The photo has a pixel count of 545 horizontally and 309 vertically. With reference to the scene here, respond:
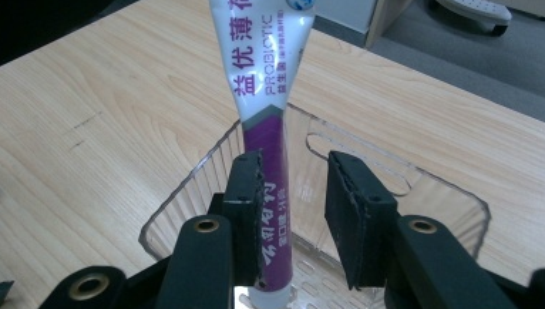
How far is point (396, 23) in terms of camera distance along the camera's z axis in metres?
1.499

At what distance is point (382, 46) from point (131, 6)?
1206mm

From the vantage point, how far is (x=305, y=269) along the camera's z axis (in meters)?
0.215

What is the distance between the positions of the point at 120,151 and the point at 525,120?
1.299ft

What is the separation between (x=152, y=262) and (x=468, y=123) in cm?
31.5

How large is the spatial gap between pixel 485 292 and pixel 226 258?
45 mm

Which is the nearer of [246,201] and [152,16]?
[246,201]

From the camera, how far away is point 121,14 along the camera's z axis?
410 mm

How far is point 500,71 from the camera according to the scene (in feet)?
4.251

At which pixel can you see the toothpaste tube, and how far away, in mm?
(266,128), 112 mm

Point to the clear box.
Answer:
(424, 200)

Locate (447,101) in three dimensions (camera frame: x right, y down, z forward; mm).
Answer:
(184, -56, 327)

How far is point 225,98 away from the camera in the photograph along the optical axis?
318 mm

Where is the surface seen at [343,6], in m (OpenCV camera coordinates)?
(0.297, -0.620, 1.298)

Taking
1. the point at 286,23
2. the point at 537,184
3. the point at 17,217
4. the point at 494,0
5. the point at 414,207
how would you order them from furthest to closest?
the point at 494,0, the point at 537,184, the point at 17,217, the point at 414,207, the point at 286,23

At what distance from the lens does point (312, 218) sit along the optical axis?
0.203 meters

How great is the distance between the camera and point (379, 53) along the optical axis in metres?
1.352

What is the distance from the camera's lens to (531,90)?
1.233 meters

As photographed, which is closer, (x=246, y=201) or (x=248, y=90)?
(x=246, y=201)
